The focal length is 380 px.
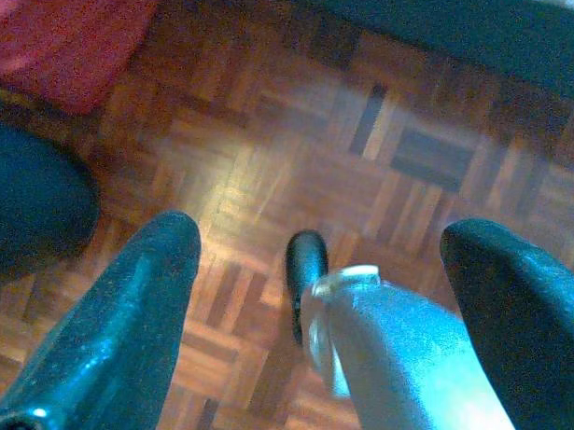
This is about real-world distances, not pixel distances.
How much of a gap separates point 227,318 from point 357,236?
262 millimetres

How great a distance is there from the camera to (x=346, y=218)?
25.43 inches

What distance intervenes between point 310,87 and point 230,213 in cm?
25.2

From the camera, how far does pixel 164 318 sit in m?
0.07

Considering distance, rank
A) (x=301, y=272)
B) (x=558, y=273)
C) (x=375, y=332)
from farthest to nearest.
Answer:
(x=301, y=272), (x=375, y=332), (x=558, y=273)

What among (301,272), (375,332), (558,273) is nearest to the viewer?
(558,273)

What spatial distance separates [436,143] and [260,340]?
1.476 ft

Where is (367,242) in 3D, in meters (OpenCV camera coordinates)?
(0.138, 0.048, 0.649)

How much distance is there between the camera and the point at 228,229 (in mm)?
651

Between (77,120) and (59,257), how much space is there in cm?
23.7

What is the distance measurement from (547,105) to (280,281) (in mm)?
537

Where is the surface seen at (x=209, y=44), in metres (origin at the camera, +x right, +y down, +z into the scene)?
(-0.131, -0.289, 0.645)

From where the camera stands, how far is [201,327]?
0.66m

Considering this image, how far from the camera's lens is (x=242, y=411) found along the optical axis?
2.149 feet

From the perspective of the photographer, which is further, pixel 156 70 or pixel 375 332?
pixel 156 70

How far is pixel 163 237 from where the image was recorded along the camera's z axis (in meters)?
0.08

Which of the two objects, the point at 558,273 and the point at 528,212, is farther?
the point at 528,212

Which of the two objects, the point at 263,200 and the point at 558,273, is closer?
the point at 558,273

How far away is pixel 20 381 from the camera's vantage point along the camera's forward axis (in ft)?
0.18

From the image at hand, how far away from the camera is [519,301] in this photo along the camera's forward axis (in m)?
0.07

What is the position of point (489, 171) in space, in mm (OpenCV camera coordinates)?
(346, -75, 640)

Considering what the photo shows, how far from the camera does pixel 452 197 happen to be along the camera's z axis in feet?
2.11

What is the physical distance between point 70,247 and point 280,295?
0.34 meters
